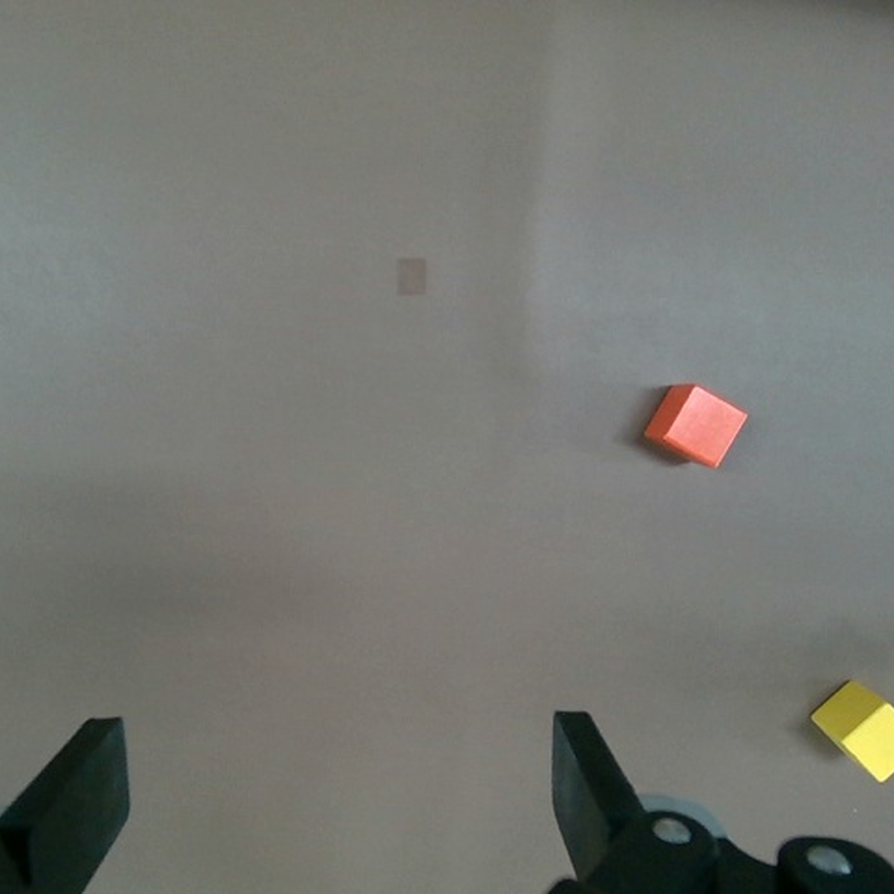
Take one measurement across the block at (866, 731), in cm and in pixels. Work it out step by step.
True size ≈ 5.2 cm
Endpoints: (846, 752), (892, 706)
Size in pixels = √((892 − 846)² + (752 − 706)²) = 65 px
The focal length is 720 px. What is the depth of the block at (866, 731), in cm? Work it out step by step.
Distance from the camera = focal length × true size ÷ size in pixels = 720 × 5.2 ÷ 65 = 57.6 cm
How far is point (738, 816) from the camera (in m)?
0.631
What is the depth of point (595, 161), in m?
0.579
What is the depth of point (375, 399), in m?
0.599
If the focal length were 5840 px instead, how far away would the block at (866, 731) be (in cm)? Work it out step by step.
Distance from the camera = focal length × true size ÷ size in pixels = 5840 × 5.2 ÷ 65 = 467.2 cm
